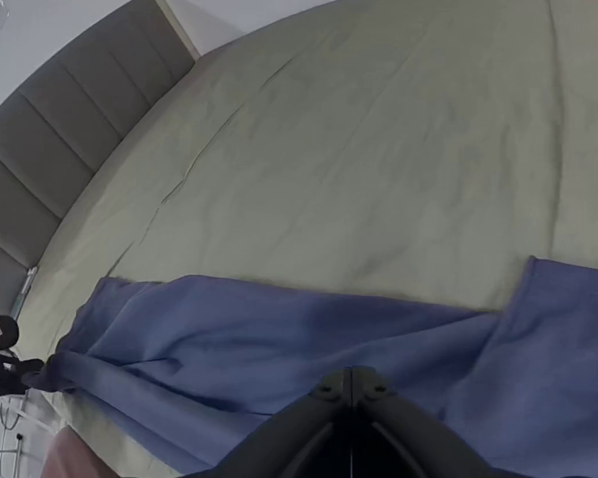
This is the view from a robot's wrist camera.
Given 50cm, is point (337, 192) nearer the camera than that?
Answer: yes
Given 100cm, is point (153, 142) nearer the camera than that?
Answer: yes
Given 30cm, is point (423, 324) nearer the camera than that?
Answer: yes
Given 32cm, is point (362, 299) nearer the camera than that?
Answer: yes
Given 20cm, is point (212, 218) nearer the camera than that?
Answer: no
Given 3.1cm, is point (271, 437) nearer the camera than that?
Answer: no
